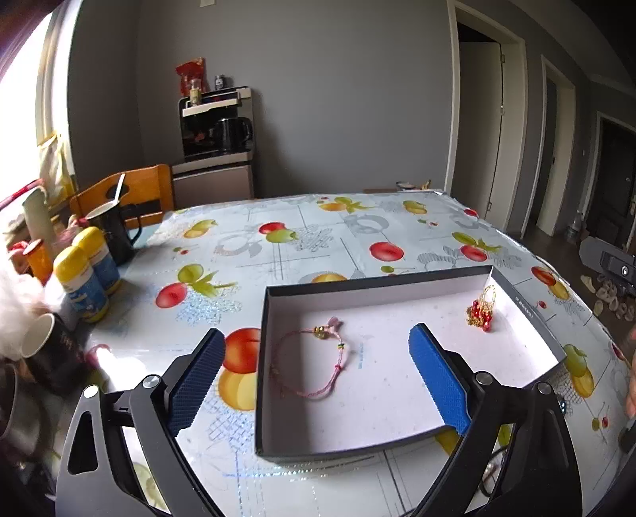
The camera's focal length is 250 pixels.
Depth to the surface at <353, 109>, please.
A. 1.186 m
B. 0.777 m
A
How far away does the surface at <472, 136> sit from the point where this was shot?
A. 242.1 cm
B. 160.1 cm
B
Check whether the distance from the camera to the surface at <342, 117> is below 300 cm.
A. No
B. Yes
B
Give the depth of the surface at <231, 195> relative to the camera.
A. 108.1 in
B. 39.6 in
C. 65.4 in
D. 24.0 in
B
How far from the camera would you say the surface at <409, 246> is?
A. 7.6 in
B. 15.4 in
B
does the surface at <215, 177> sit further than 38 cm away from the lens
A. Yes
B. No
A
